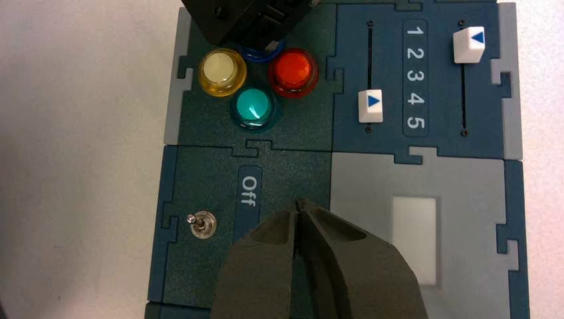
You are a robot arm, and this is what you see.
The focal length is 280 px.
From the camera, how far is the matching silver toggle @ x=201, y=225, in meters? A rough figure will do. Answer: 0.17 meters, roughly.
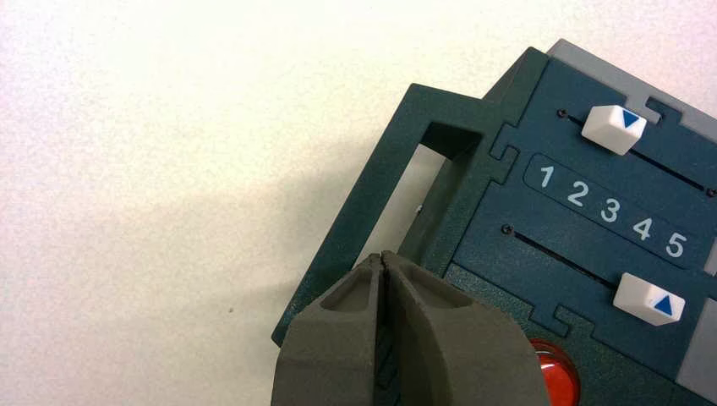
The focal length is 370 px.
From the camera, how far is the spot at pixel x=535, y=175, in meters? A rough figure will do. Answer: 0.15 meters, roughly.
